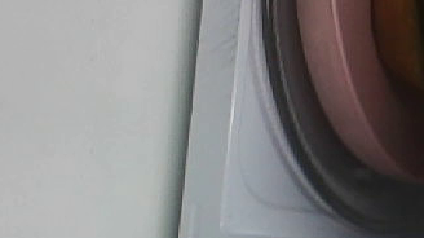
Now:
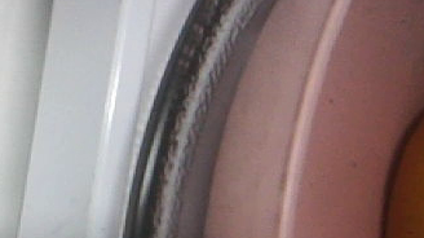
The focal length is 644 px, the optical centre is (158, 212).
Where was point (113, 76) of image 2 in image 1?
out of view
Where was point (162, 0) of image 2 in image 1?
out of view
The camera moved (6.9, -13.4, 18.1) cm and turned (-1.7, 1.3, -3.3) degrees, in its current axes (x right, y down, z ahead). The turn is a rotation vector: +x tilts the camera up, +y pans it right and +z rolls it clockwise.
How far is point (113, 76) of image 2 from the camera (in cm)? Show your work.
Same point in image 1: out of view, so can't triangulate
Depth by eye: about 12.9 cm
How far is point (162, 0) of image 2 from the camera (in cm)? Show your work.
Same point in image 1: out of view, so can't triangulate
Depth by eye: about 13.4 cm
